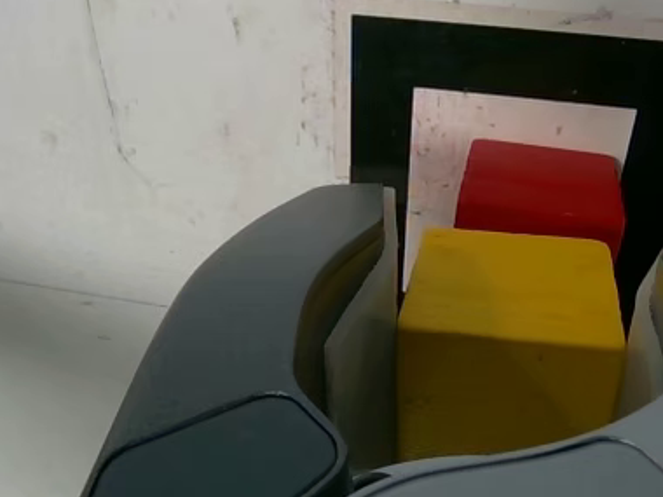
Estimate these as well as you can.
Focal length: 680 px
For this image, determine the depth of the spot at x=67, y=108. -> 22.4 cm
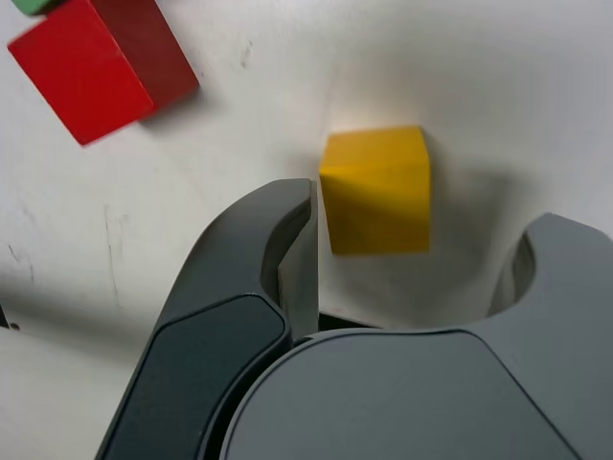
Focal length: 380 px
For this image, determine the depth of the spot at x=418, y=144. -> 13.9 cm
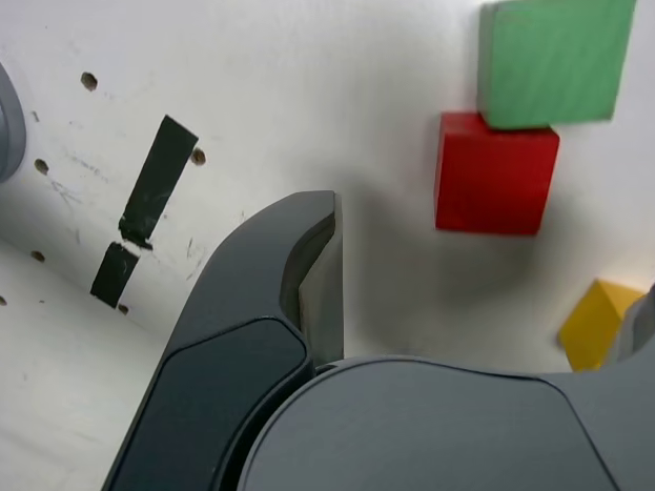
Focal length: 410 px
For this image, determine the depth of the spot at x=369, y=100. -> 18.2 cm
